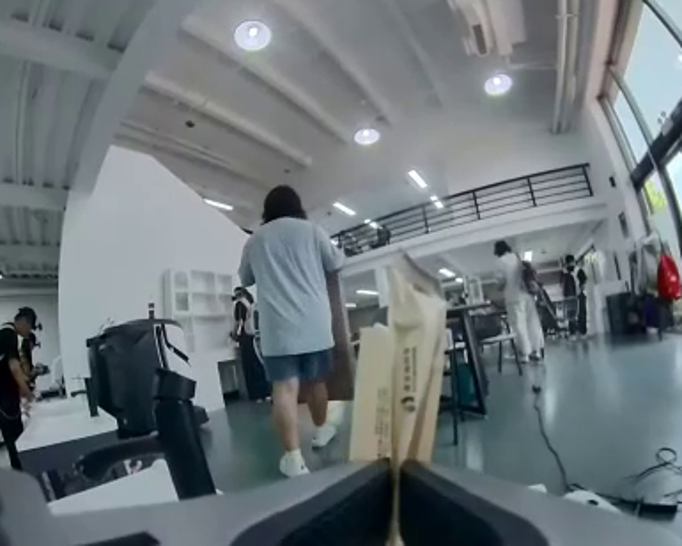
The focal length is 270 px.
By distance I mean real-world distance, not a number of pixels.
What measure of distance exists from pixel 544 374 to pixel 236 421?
3.24 metres

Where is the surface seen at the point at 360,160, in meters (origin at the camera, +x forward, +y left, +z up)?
(7.671, -0.477, 3.258)

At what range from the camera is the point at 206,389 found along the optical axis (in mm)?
3073

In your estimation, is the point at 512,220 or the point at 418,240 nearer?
the point at 512,220

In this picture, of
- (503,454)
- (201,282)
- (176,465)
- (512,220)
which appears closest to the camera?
(176,465)

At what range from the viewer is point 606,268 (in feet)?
13.00

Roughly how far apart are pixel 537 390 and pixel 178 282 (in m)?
4.35

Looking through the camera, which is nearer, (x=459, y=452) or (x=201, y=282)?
(x=459, y=452)

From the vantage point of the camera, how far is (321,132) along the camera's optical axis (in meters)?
7.32

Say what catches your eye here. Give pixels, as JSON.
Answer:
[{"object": "beige toothbrush", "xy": [397, 348]}]

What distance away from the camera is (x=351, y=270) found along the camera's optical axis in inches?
290.38

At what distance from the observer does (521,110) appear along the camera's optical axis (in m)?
5.16

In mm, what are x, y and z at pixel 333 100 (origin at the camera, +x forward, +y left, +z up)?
(6280, 313, 4228)

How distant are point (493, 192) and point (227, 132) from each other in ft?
22.54

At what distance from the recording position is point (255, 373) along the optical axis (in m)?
3.55

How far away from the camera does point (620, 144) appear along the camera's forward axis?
119.72 inches

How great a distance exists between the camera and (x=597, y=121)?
11.032ft

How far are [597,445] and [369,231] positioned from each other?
24.135 feet
